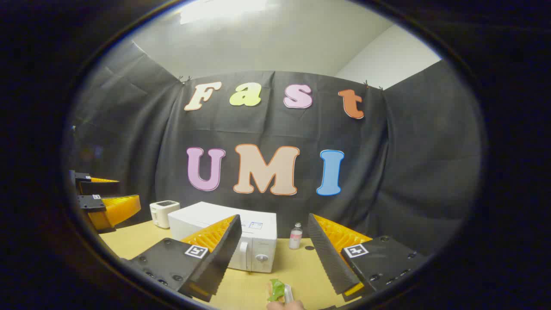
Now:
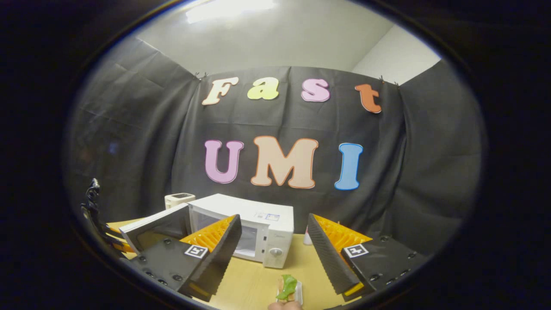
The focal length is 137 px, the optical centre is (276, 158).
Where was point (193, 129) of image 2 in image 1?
[175, 135]
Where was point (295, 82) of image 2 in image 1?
[278, 88]
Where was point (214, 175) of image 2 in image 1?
[197, 183]
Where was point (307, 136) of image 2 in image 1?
[288, 144]
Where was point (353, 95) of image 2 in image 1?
[336, 101]
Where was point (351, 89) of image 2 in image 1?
[334, 94]
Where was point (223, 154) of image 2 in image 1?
[205, 162]
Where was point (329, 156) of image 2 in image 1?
[311, 163]
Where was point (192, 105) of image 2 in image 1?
[174, 111]
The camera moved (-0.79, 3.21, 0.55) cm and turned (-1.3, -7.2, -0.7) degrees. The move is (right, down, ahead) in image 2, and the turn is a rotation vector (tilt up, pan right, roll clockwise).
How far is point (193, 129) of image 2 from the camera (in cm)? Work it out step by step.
Match in image 1: (175, 135)
Lens distortion: too large to triangulate
Estimated depth ≈ 91.3 cm
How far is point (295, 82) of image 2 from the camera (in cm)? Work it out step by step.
Match in image 1: (278, 88)
Lens distortion: too large to triangulate
Estimated depth ≈ 86.5 cm
